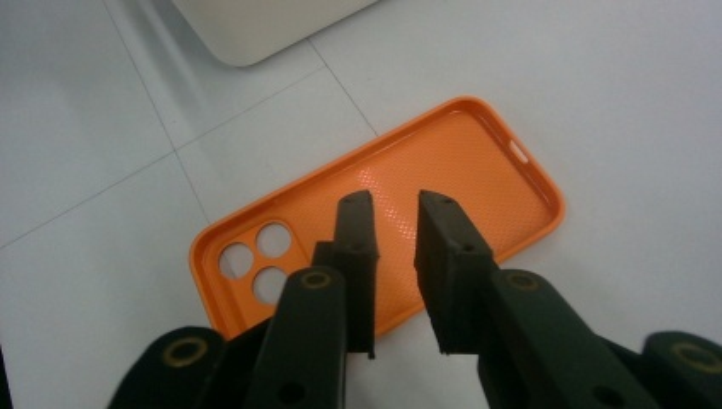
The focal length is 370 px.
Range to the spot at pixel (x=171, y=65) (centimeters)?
around 21.0 centimeters
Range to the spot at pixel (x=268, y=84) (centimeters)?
around 20.0 centimeters
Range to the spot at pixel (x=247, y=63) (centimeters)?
around 19.8 centimeters
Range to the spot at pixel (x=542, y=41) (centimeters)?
around 19.2 centimeters
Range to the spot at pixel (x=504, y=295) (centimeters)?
around 6.6 centimeters
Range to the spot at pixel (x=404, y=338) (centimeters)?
around 15.3 centimeters
